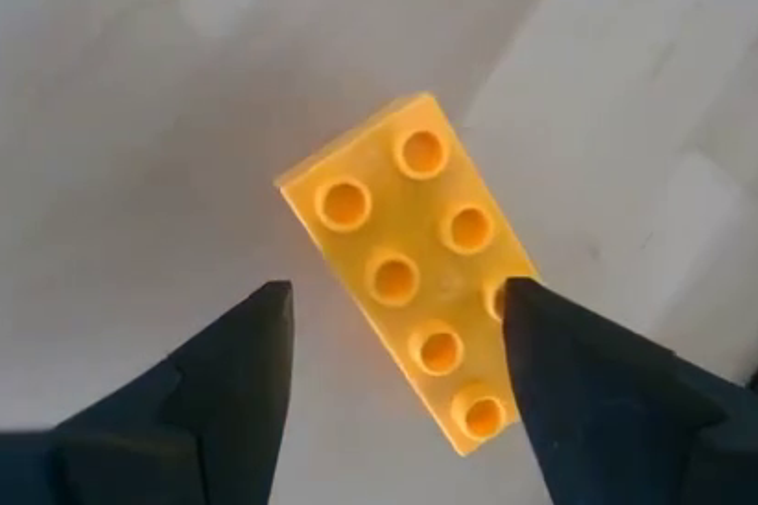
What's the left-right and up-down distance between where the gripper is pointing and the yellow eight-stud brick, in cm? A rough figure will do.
Right by 0 cm; up by 1 cm
